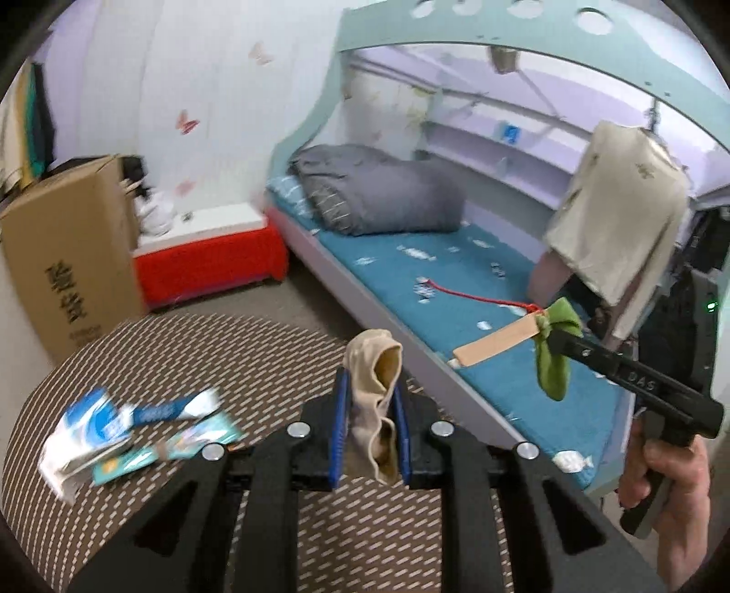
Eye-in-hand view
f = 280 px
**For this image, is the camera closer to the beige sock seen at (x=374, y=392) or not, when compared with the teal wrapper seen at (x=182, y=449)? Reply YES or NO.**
YES

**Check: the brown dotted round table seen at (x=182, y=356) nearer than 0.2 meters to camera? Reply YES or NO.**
NO

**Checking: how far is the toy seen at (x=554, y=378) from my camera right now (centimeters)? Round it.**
roughly 19 centimeters

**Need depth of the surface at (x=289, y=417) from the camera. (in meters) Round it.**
roughly 0.24 meters

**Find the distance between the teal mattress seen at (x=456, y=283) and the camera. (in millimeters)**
roughly 1089 millimeters

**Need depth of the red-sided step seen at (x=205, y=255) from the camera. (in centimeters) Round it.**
roughly 112 centimeters

